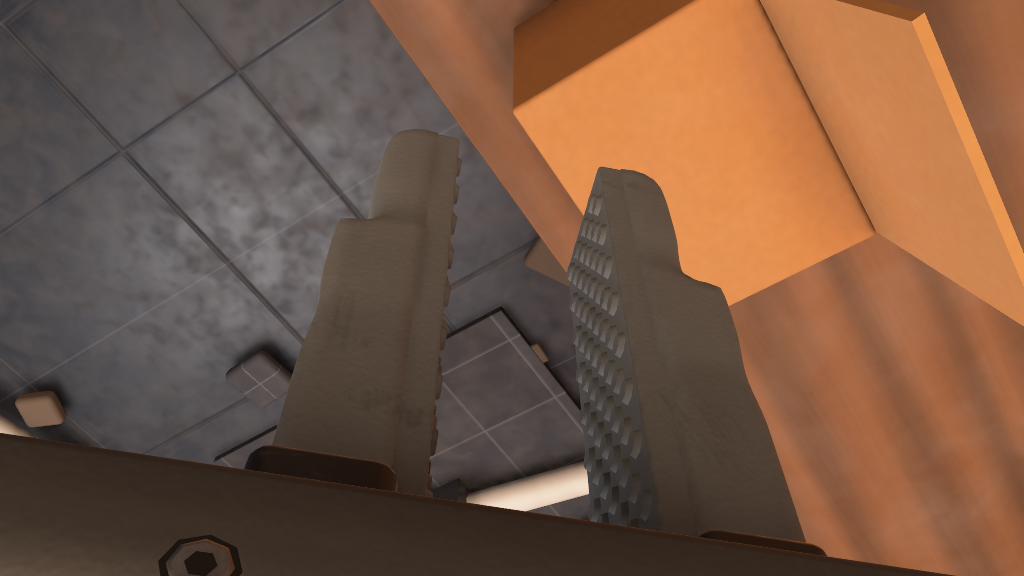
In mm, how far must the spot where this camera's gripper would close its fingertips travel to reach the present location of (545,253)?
1274

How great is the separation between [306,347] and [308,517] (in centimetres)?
3.6

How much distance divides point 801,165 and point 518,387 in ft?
4.019

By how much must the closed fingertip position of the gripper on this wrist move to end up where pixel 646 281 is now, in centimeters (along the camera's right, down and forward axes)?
(1.6, 1.2, -3.1)

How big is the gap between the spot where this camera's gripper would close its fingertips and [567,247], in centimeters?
37.6

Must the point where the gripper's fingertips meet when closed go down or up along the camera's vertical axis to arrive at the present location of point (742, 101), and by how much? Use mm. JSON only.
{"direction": "up", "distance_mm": 59}

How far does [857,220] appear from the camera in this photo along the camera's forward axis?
1.321ft

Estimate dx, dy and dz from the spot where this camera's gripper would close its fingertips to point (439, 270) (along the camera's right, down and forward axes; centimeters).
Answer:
(-0.9, 1.1, -3.8)

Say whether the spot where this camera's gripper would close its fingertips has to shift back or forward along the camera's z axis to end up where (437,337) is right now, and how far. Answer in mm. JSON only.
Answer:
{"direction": "back", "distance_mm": 49}

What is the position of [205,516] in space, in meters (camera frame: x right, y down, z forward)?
(-0.019, 0.014, 0.061)

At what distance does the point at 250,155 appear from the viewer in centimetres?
137.8

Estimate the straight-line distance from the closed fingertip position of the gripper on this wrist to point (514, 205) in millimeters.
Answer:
1273

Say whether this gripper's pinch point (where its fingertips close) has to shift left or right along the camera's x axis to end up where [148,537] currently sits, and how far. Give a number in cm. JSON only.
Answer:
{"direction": "left", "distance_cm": 2.3}

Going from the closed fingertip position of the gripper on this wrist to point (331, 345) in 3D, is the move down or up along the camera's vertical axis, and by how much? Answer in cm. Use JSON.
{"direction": "down", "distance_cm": 1.9}

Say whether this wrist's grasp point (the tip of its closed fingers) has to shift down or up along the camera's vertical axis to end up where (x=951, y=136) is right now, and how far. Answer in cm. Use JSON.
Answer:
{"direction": "up", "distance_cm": 3.1}

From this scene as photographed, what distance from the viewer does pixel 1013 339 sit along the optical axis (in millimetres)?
560

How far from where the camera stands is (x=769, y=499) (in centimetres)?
9.3

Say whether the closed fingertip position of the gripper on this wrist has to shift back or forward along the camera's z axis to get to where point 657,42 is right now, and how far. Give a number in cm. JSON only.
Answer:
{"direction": "forward", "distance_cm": 20.9}

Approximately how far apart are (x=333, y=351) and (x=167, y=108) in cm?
134.9

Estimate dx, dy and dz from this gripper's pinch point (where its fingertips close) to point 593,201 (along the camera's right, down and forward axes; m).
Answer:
(0.012, 0.000, -0.007)
